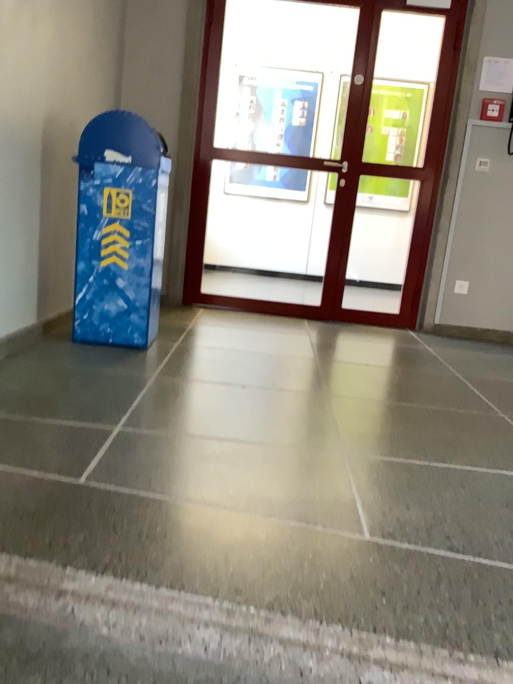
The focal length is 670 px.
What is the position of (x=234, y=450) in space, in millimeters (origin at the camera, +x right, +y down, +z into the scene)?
(-66, 330, 2046)

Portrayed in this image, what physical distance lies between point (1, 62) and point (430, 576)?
234 centimetres

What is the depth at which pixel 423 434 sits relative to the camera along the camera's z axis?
2.41 metres

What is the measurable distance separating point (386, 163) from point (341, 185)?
44cm

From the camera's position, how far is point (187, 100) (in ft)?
14.8

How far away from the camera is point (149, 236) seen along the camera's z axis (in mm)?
3249

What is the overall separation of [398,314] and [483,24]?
1.94 m

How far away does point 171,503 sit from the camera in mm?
1654

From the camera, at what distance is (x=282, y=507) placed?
1699 millimetres

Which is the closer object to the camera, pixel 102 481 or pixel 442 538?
pixel 442 538

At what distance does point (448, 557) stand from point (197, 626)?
1.96 ft

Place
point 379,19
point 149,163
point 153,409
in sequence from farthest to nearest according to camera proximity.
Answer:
1. point 379,19
2. point 149,163
3. point 153,409

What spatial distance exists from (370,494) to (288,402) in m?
0.79

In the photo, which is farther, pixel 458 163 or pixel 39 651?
pixel 458 163

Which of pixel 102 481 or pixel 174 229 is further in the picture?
pixel 174 229

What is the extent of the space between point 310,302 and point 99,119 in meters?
2.18

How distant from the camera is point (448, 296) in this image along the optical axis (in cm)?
469

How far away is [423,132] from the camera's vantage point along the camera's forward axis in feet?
15.1

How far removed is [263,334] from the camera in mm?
3976

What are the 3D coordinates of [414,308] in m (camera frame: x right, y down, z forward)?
(1.11, -0.23, 4.73)

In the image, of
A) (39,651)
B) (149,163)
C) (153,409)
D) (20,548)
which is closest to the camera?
(39,651)

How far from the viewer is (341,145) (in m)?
4.54

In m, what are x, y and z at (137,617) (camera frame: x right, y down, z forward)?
(-0.24, 0.56, 1.36)
